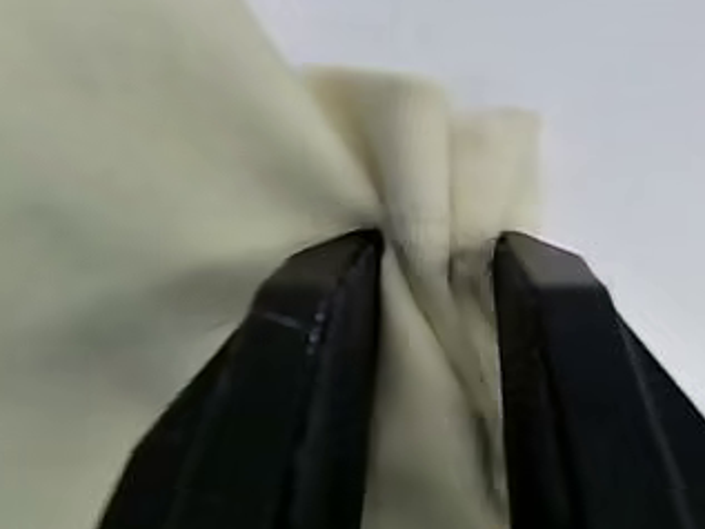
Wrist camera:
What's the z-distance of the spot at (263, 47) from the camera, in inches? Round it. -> The spot at (263, 47) appears at a camera distance of 4 inches.
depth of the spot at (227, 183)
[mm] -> In this image, the depth of the spot at (227, 183) is roughly 94 millimetres.
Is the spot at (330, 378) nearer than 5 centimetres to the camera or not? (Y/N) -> N
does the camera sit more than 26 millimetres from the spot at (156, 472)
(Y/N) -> Y
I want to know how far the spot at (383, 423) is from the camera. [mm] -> Along the camera's viewing axis, the spot at (383, 423) is 92 millimetres out.
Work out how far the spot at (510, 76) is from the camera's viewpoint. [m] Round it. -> From where the picture was taken, the spot at (510, 76) is about 0.10 metres away.
